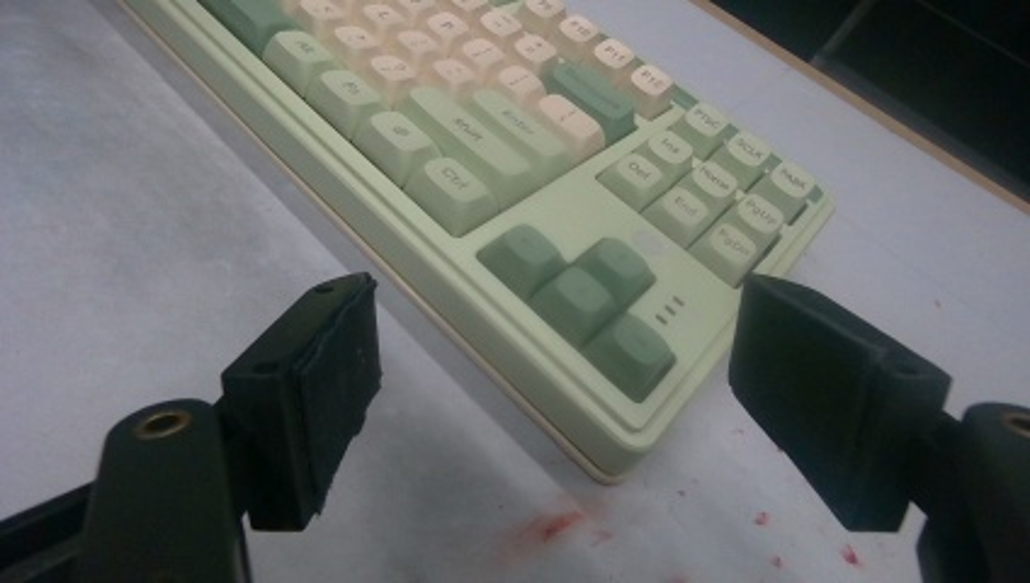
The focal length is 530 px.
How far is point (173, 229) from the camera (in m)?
0.146
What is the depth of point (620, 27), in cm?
32.7
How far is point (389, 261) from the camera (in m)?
0.152
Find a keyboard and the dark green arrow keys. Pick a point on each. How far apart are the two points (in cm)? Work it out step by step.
Keyboard: at (608, 411), depth ≈ 12.8 cm
Dark green arrow keys: at (584, 297), depth ≈ 13.6 cm
Gap in the image plane ≈ 2.8 cm
Depth gap = 13.6 - 12.8 = 0.8 cm
Distance = sqrt(gap in the image plane^2 + depth gap^2) = sqrt(2.8^2 + 0.8^2) = 2.9 cm
